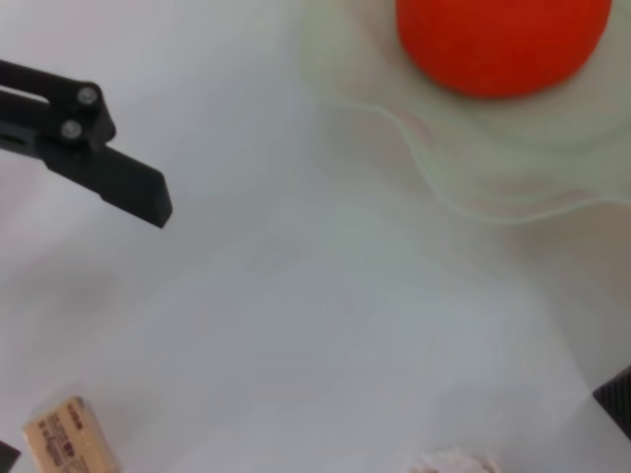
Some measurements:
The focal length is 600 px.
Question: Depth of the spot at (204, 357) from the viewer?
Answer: About 231 millimeters from the camera.

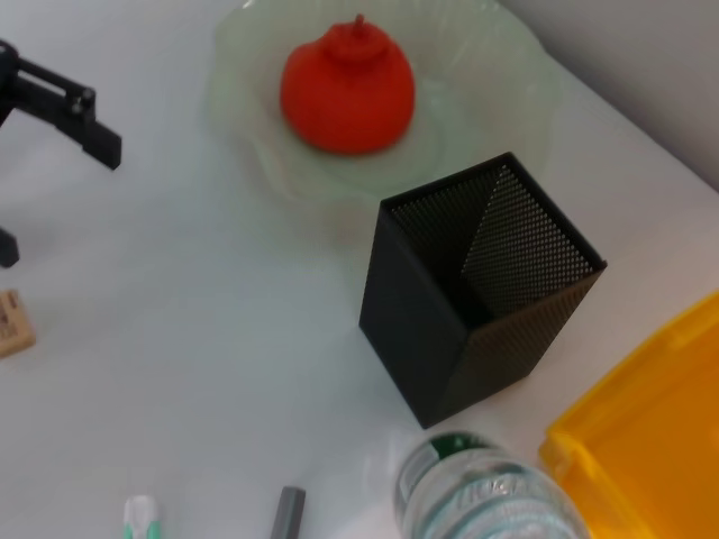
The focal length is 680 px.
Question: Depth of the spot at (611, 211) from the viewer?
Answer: About 450 millimeters from the camera.

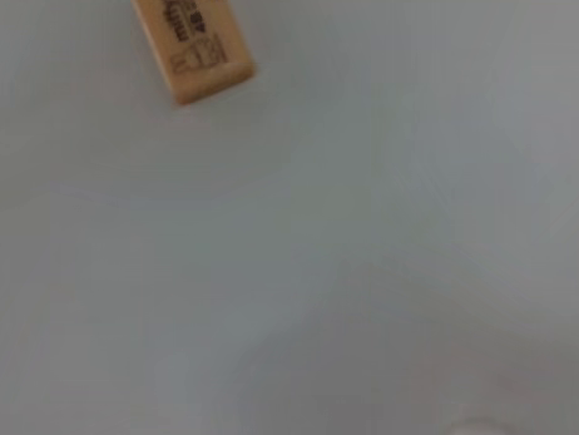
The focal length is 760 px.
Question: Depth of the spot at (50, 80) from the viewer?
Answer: About 201 millimeters from the camera.

